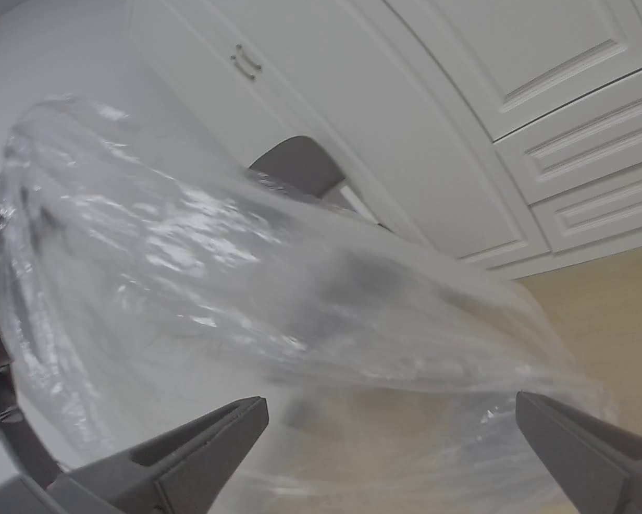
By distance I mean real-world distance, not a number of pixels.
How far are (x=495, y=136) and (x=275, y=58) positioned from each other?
61.0cm

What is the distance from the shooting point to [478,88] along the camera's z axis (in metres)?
0.441

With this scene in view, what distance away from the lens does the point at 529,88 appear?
37.7cm

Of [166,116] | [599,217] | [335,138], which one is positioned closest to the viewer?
[599,217]

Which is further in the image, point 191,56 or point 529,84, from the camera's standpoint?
point 191,56

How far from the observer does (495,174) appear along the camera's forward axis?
541mm

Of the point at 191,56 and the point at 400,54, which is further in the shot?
the point at 191,56

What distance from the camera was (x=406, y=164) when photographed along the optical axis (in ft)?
2.209

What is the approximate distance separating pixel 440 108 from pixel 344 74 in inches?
9.87

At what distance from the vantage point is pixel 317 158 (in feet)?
2.446

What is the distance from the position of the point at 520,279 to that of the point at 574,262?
0.598 ft

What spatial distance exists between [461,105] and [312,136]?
1.442 ft

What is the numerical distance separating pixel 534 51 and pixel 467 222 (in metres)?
0.465

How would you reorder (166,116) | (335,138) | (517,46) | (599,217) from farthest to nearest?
1. (166,116)
2. (335,138)
3. (599,217)
4. (517,46)

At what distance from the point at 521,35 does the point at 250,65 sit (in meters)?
0.707

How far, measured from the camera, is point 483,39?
371mm

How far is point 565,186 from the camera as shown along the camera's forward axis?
43.7 cm

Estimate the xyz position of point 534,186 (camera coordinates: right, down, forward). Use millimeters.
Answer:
(484, -172, 486)

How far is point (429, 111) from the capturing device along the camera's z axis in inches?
21.30

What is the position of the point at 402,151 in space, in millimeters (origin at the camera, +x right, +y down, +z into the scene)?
(202, -277, 656)

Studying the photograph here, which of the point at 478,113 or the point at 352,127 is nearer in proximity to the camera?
the point at 478,113

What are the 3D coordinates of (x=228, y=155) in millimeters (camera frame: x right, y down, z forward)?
(-383, -405, 1064)

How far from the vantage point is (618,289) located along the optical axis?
1.293 ft
